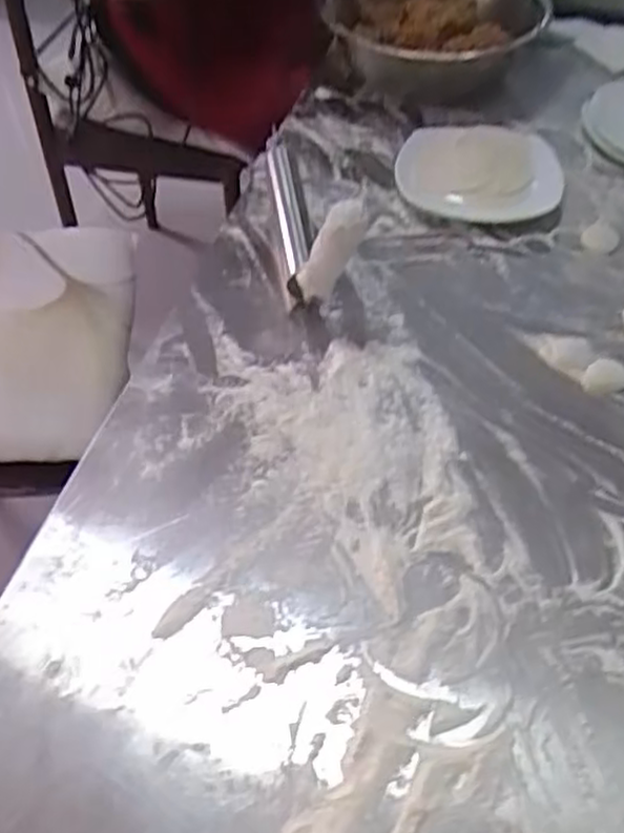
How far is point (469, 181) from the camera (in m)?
0.878
